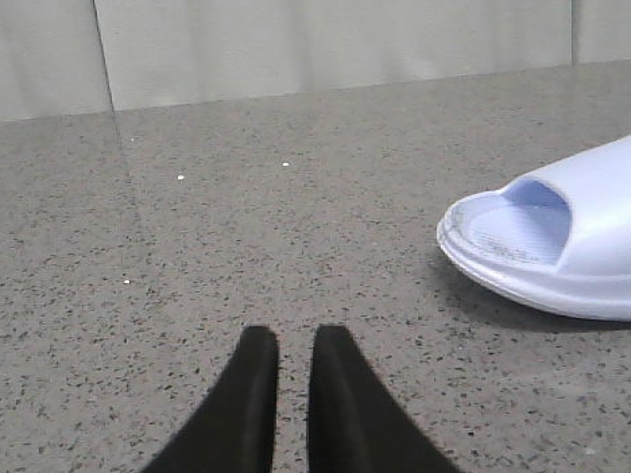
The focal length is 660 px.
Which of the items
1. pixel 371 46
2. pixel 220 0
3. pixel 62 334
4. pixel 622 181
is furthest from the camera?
pixel 371 46

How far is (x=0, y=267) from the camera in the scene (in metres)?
0.36

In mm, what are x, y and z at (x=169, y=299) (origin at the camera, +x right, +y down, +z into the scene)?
(-69, 30, 314)

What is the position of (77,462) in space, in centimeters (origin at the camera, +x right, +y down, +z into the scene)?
(-7.9, 7.5, 22.8)

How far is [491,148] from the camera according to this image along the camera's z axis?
1.482ft

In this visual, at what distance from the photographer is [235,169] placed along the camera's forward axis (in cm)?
45.9

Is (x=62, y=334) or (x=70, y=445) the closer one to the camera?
(x=70, y=445)

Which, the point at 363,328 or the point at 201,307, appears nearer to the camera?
the point at 363,328

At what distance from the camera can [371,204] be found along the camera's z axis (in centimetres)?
39.0

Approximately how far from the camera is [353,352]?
0.337 ft

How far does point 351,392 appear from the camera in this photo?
3.59 inches

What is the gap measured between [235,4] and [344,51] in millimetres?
112

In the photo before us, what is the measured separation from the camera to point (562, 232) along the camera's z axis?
0.29 metres

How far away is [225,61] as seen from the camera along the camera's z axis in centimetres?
60.8

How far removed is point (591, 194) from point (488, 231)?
0.05 metres

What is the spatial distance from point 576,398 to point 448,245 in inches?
2.98

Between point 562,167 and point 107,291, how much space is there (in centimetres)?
22.3

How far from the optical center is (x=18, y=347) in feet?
0.95

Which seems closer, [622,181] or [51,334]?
[622,181]

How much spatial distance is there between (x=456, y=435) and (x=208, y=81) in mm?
467

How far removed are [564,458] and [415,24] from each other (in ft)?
1.58

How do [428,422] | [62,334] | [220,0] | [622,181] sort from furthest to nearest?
[220,0] > [62,334] > [622,181] > [428,422]

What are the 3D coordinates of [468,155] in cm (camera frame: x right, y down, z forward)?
(10.2, -5.4, 44.5)
